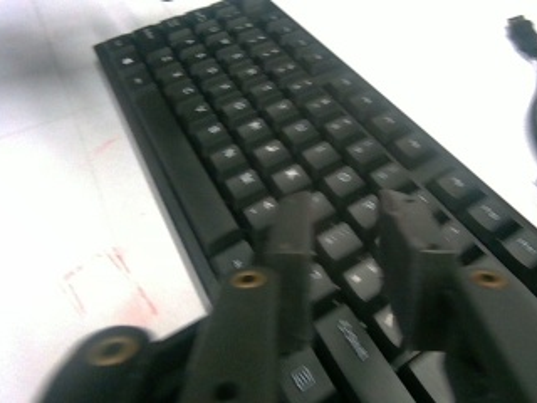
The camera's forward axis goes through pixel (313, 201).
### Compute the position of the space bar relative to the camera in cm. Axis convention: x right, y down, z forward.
(-4.2, 1.1, 15.4)

